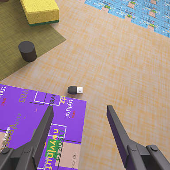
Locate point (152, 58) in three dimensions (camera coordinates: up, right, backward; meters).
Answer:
(0.071, 0.180, -0.325)

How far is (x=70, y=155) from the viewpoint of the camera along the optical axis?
0.602ft

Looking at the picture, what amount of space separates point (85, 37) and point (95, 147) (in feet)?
0.826

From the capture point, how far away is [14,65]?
23.6 centimetres

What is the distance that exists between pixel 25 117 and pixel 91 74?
0.152 m

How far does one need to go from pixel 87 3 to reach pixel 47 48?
149.3cm

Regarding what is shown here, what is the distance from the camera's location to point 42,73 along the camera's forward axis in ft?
0.796

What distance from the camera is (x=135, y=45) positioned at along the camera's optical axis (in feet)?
1.087

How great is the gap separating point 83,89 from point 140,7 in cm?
191.2

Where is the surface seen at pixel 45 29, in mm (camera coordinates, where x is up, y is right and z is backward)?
(137, -98, -289)

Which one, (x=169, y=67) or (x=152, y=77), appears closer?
(x=152, y=77)

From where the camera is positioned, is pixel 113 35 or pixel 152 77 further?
pixel 113 35

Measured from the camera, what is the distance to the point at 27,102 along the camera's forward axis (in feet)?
0.660

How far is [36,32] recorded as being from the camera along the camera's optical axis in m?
0.280

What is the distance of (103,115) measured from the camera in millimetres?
234

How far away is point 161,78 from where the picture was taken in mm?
302

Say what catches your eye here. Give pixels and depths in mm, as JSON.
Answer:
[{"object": "USB stick", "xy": [75, 89], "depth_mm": 231}, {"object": "book", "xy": [18, 122], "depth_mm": 186}, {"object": "sponge", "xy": [40, 12], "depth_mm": 262}, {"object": "cap", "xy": [27, 51], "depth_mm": 220}]

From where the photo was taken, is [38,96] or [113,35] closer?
[38,96]
